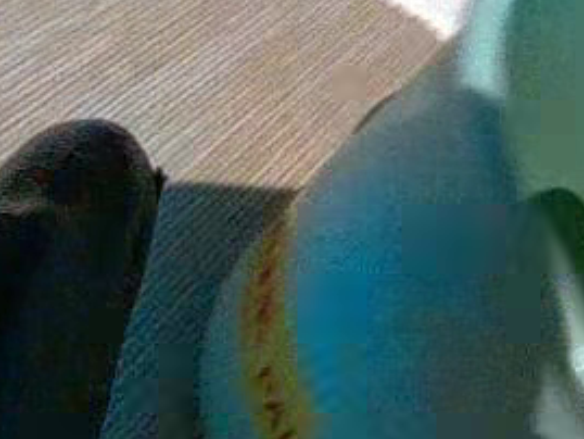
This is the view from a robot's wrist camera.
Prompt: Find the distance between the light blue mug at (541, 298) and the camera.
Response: Approximately 0.083 m

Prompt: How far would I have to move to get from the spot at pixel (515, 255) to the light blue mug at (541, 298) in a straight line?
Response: Approximately 0.005 m

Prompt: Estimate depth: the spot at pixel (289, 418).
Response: Approximately 0.115 m

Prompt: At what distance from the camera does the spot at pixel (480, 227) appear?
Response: Approximately 0.088 m

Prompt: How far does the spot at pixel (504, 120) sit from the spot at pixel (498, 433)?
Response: Approximately 0.031 m

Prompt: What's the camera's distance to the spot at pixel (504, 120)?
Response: Approximately 0.090 m

